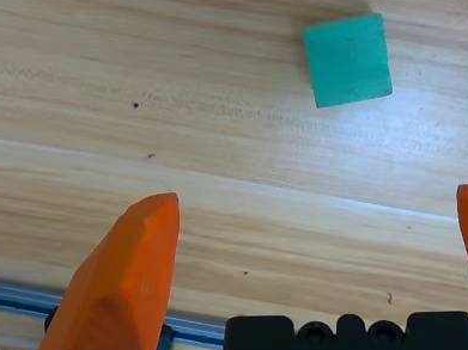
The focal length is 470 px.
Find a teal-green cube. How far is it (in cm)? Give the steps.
Pixel: (347, 56)
Endpoints: (341, 20), (355, 100)
Span in pixels = √((355 − 341)² + (100 − 20)²) = 81 px
Real span ≈ 4.1 cm
Depth = focal length × real span / span in pixels = 470 × 4.1 / 81 = 23.8 cm
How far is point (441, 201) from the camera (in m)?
0.309
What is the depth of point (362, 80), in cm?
24.2
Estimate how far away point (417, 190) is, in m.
0.307
